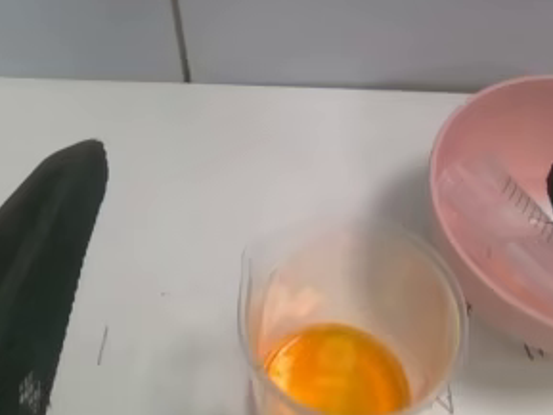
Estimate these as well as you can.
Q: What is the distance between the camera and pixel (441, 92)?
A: 42.1 cm
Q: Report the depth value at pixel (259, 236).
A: 35.8 cm
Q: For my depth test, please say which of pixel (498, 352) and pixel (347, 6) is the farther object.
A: pixel (347, 6)
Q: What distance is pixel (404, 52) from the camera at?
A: 39.6 cm
